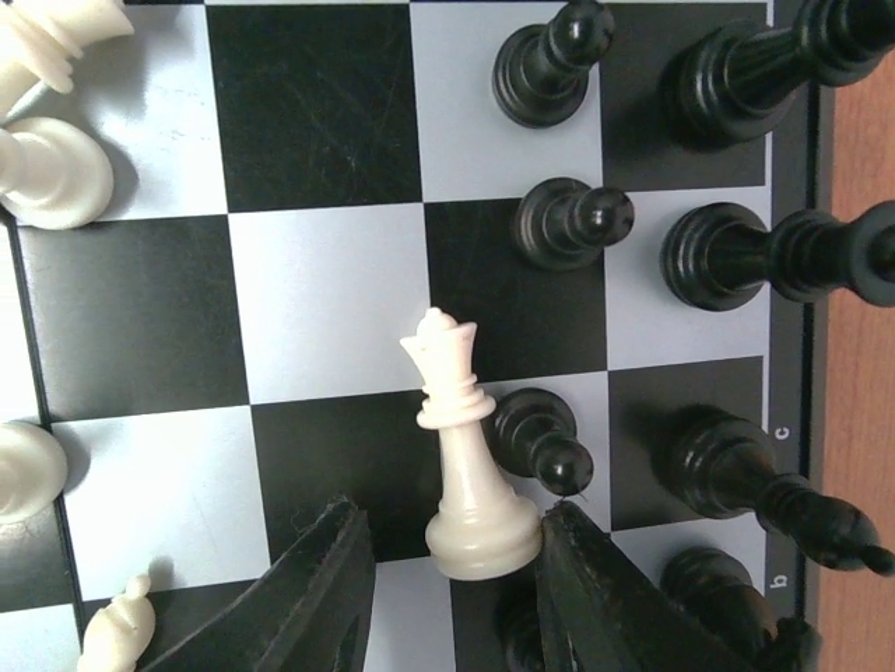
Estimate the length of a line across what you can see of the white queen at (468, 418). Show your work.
True size ≈ 3.9 cm
Opposite edges: (456, 322), (489, 579)
Size in the image = √((489 − 456)² + (579 − 322)²) = 259 px
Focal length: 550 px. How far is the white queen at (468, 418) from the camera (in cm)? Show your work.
Distance = focal length × true size ÷ size in the image = 550 × 3.9 ÷ 259 = 8.3 cm
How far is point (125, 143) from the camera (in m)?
0.084
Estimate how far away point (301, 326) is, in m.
0.092
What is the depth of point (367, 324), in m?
0.093
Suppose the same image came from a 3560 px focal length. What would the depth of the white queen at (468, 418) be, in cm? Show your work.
Distance = focal length × true size ÷ size in the image = 3560 × 3.9 ÷ 259 = 53.6 cm
